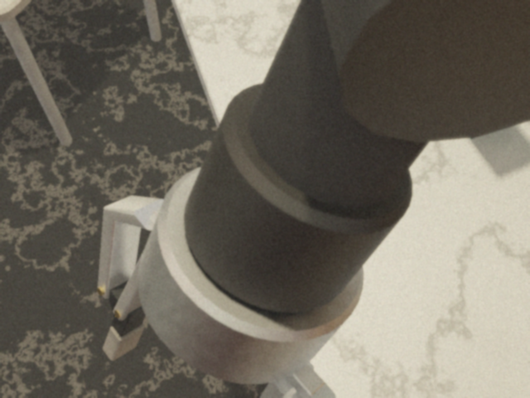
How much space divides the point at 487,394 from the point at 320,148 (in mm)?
494

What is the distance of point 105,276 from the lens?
0.31 metres

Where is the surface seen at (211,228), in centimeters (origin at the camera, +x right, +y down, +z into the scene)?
(-1.7, 0.9, 19.5)

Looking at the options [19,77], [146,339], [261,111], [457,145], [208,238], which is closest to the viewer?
[261,111]

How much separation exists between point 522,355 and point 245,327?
0.48 meters

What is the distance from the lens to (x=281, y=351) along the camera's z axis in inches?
8.29

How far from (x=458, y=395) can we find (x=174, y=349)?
431 mm

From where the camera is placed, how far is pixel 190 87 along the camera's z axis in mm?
1608

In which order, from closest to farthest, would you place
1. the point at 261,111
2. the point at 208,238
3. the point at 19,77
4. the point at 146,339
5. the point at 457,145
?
the point at 261,111 < the point at 208,238 < the point at 457,145 < the point at 146,339 < the point at 19,77

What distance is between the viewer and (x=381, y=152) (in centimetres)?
16.3

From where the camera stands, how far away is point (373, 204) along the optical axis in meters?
0.18

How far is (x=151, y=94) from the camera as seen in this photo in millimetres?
1594

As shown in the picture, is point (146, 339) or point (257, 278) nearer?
point (257, 278)

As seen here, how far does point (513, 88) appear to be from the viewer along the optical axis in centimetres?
14.2

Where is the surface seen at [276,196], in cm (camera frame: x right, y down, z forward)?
(0.3, -0.1, 17.3)

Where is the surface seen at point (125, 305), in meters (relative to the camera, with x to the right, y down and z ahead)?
(-0.067, 0.051, 0.301)

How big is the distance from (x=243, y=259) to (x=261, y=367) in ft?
0.16

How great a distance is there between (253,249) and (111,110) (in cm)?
145.4

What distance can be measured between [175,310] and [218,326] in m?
0.02

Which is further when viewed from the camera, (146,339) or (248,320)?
(146,339)

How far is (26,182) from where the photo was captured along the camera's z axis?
1474mm

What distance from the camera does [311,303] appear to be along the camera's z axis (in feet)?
0.68

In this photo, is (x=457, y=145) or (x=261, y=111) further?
(x=457, y=145)
